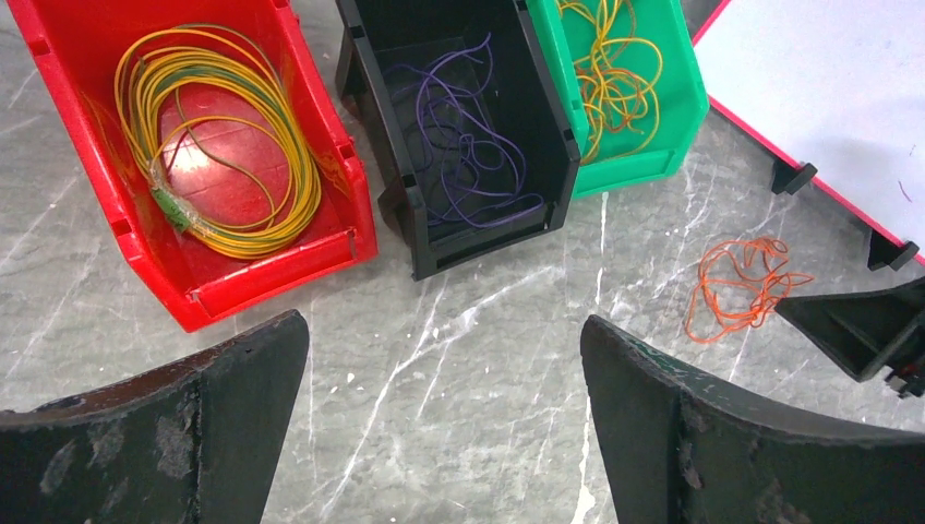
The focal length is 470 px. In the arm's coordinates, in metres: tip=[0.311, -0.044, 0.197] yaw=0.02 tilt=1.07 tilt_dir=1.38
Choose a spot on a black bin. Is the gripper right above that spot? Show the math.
Black bin: at (403, 33)
Where the gripper would land: (356, 325)
Error right in the picture ≈ 0.019 m
Error up in the picture ≈ 0.205 m
Picture right, in the arm's axes = (cos(yaw), sin(yaw)) = (cos(0.02), sin(0.02)) = (1.000, 0.020)
Picture up, in the arm's axes = (-sin(yaw), cos(yaw)) = (-0.020, 1.000)
Move = error right · picture right + error up · picture up = 0.019 · (1.000, 0.020) + 0.205 · (-0.020, 1.000) = (0.015, 0.205) m
Goal = tip + move = (0.311, -0.044) + (0.015, 0.205) = (0.326, 0.161) m
Length of the move = √(0.015² + 0.205²) = 0.206 m
Lined up (within 0.02 m)? 0.206 ≥ 0.02, so no
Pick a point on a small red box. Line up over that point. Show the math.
Small red box: at (79, 33)
Where the gripper would land: (356, 325)
Error right in the picture ≈ -0.156 m
Error up in the picture ≈ 0.147 m
Picture right, in the arm's axes = (cos(yaw), sin(yaw)) = (cos(0.02), sin(0.02)) = (1.000, 0.020)
Picture up, in the arm's axes = (-sin(yaw), cos(yaw)) = (-0.020, 1.000)
Move = error right · picture right + error up · picture up = -0.156 · (1.000, 0.020) + 0.147 · (-0.020, 1.000) = (-0.159, 0.144) m
Goal = tip + move = (0.311, -0.044) + (-0.159, 0.144) = (0.152, 0.100) m
Length of the move = √((-0.159)² + 0.144²) = 0.215 m
Lined up to begin with (within 0.02 m)? 0.215 ≥ 0.02, so no
